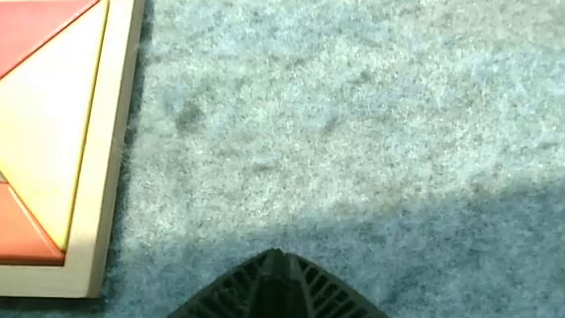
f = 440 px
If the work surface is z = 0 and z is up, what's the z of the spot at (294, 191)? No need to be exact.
Its height is 0 centimetres.
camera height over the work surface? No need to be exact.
The camera is at 15 centimetres.
